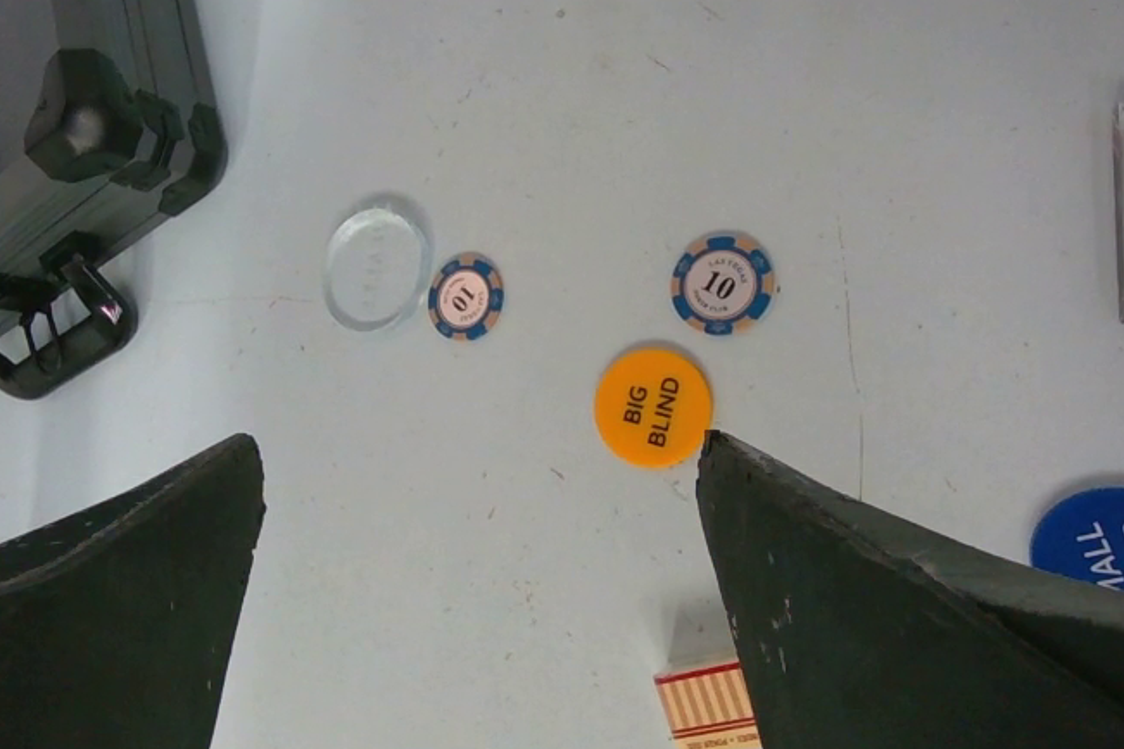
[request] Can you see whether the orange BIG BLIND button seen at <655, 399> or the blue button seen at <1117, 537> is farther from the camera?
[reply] The orange BIG BLIND button
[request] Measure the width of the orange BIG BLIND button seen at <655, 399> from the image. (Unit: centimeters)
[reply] 4.8 cm
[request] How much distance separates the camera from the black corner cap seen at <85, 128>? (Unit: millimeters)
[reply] 369 mm
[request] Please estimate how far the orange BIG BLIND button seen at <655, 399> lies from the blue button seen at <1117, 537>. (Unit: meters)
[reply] 0.154 m
